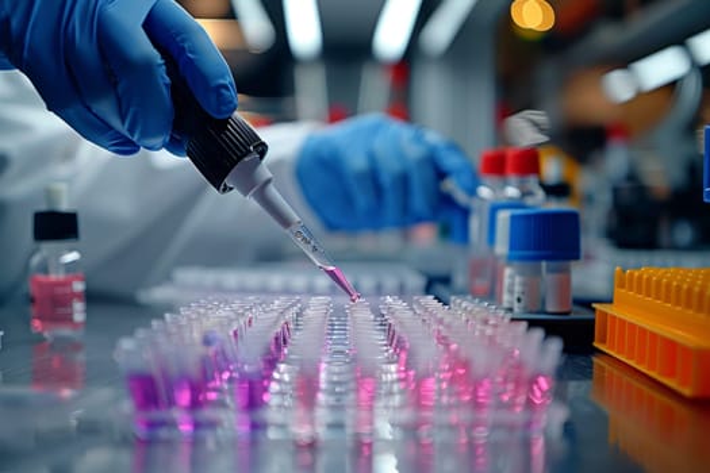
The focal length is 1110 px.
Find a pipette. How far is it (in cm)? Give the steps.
Location: (242, 172)
Endpoints: (172, 75), (359, 296)
Span in the image = √((359 − 172)² + (296 − 75)²) = 289 px
Real span ≈ 15.5 cm
Distance from the camera = focal length × real span ÷ span in the image = 1110 × 15.5 ÷ 289 = 59.5 cm
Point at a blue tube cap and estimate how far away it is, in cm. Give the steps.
Location: (544, 235)
Endpoints: (510, 237), (579, 234)
Span in the image = √((579 − 510)² + (237 − 234)²) = 69 px
Real span ≈ 3.8 cm
Distance from the camera = focal length × real span ÷ span in the image = 1110 × 3.8 ÷ 69 = 61.1 cm
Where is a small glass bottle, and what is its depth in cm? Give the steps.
Location: (57, 269)
Endpoints: (54, 184), (58, 335)
Span in the image = √((58 − 54)² + (335 − 184)²) = 151 px
Real span ≈ 9.6 cm
Distance from the camera = focal length × real span ÷ span in the image = 1110 × 9.6 ÷ 151 = 70.6 cm
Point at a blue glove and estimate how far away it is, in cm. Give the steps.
Location: (382, 175)
Endpoints: (296, 168), (476, 183)
Span in the image = √((476 − 296)² + (183 − 168)²) = 181 px
Real span ≈ 17.2 cm
Distance from the camera = focal length × real span ÷ span in the image = 1110 × 17.2 ÷ 181 = 105.5 cm
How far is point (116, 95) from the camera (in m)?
0.602
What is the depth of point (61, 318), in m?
0.698
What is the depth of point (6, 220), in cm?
81.1
